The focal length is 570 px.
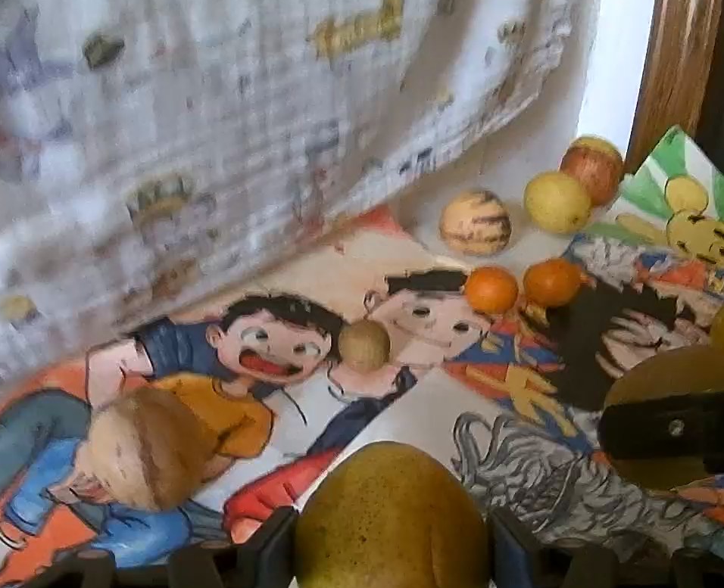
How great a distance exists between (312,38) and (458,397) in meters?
0.197

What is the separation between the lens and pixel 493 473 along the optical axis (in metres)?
0.226

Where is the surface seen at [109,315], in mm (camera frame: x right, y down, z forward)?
(-120, 7, 249)

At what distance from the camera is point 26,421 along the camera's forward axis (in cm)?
23.2

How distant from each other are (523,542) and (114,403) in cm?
16.2

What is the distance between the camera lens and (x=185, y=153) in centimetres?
24.6

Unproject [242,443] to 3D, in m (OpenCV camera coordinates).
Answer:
(-0.054, 0.066, 0.241)

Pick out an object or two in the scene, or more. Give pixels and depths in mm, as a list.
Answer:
- tan-brown fruit [151,450]: 191 mm
- cartoon poster [32,434]: 227 mm
- yellow-green mango [391,559]: 113 mm
- small round brown fruit [365,344]: 285 mm

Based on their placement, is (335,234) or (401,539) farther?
(335,234)

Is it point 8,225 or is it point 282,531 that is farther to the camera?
point 8,225

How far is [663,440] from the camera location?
0.128 metres

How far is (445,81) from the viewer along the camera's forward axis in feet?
1.281

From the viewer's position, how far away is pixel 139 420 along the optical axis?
7.65 inches

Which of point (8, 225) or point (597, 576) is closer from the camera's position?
point (597, 576)

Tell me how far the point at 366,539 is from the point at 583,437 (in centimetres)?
17.1

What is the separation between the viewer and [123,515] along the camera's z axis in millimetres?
199

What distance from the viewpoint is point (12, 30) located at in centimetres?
16.4

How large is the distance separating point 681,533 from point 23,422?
310mm
